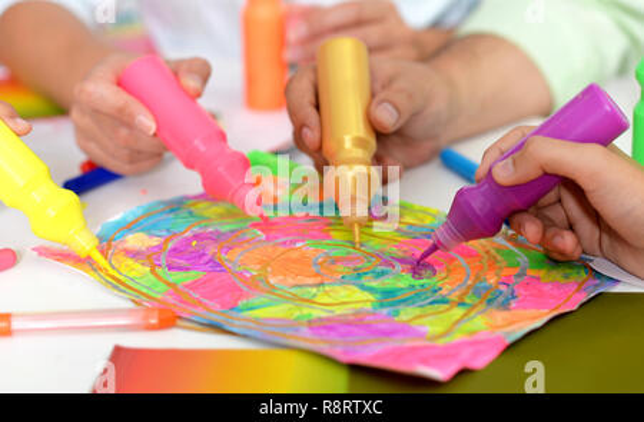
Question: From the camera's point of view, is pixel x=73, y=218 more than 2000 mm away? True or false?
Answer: false

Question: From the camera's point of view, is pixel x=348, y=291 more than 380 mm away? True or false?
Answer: true

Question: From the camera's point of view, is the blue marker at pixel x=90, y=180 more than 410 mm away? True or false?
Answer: true

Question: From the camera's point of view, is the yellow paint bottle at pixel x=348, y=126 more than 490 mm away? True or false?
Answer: true

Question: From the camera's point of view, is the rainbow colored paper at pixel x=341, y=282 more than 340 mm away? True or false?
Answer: true

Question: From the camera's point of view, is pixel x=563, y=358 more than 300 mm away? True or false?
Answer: true

